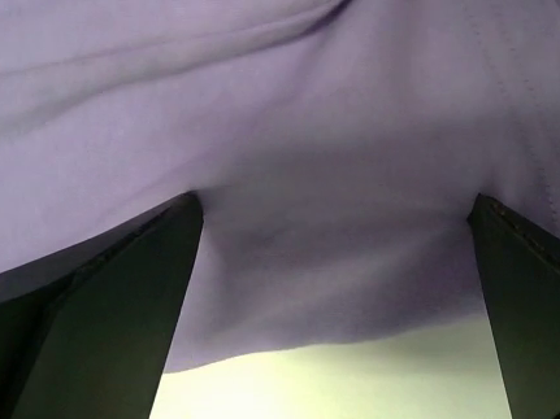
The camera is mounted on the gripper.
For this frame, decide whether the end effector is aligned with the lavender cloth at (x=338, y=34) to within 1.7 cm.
no

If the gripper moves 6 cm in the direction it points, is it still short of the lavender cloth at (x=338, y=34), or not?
no

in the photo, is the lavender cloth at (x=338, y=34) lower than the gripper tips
no

